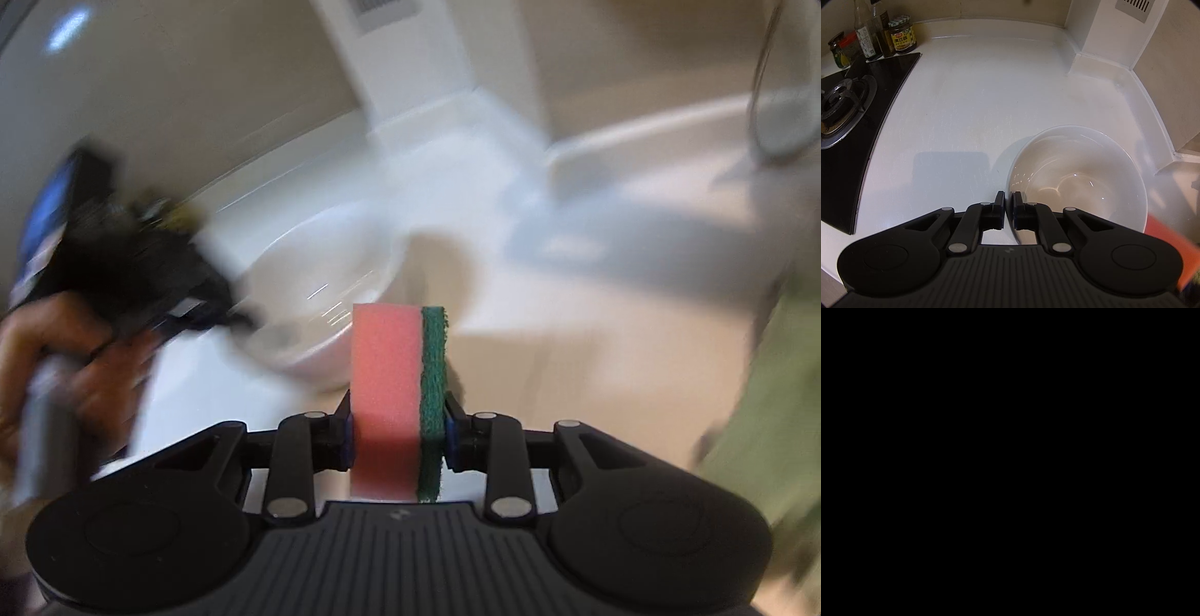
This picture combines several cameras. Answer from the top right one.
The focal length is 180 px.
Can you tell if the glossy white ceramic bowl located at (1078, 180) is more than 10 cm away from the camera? Yep.
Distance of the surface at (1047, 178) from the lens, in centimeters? Depth: 19.3 cm.
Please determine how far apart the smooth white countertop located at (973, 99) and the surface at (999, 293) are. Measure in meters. Straight line: 0.284 m.
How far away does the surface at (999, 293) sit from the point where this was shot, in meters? I'd say 0.040 m.
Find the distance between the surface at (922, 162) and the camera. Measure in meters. I'd estimate 0.223 m.
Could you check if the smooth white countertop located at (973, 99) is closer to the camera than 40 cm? Yep.
